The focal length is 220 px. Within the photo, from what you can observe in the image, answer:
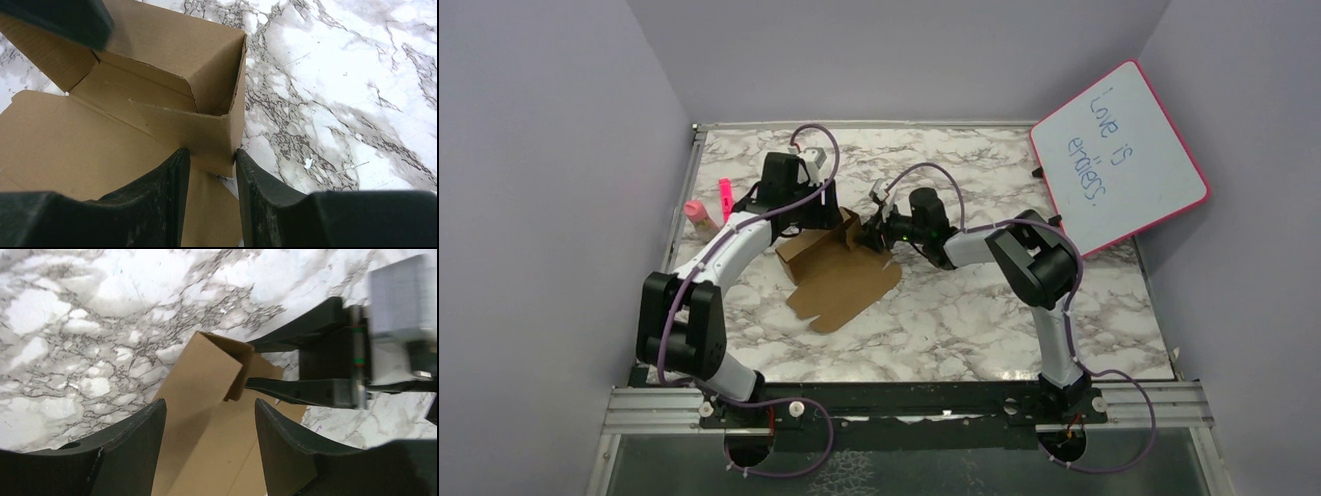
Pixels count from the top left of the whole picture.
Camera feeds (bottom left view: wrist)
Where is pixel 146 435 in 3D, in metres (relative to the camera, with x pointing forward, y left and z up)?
(0.106, 0.035, -0.029)

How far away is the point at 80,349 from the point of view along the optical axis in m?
0.239

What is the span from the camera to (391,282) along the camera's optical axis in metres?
0.112

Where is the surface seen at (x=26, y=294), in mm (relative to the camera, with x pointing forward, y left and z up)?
(224, 197, 82)

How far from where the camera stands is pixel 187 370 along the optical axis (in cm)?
17.9

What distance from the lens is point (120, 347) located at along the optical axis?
0.823 feet

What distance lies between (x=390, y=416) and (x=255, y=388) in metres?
0.302

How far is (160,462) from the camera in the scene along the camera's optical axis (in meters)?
0.170

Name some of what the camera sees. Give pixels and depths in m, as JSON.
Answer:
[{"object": "cardboard panel", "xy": [206, 378], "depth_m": 0.180}]

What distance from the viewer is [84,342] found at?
24.0 centimetres

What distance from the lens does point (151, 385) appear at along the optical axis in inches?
10.32

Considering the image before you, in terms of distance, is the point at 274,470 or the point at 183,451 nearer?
the point at 274,470

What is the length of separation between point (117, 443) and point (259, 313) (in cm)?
26.1

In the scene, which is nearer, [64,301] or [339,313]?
[339,313]

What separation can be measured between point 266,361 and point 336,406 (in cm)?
15.2

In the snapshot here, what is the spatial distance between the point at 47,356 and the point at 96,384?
0.054 m

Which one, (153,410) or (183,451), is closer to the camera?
(153,410)

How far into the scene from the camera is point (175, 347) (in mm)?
269
